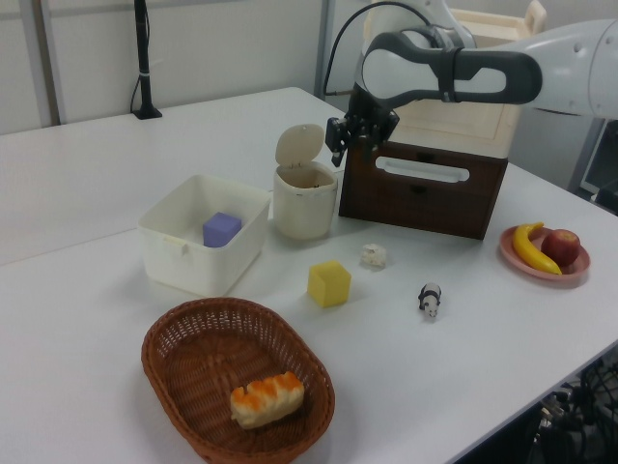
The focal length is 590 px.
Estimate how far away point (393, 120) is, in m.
1.064
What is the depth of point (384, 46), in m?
0.792
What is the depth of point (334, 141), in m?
1.034
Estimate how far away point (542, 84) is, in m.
0.678
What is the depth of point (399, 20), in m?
0.860
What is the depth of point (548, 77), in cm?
67.3
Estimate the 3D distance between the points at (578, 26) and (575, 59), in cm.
5.2
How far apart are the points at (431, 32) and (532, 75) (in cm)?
20.3
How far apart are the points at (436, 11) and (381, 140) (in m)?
0.299
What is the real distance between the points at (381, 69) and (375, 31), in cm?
13.9
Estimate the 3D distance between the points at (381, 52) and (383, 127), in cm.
30.1
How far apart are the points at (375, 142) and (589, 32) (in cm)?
47.3
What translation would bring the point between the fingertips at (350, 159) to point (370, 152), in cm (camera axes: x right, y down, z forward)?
3.7, -1.3, -0.9
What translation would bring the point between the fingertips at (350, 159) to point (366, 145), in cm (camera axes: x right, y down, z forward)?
3.0, -2.7, -0.6
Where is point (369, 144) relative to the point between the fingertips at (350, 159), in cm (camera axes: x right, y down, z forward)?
3.5, -2.7, -1.4
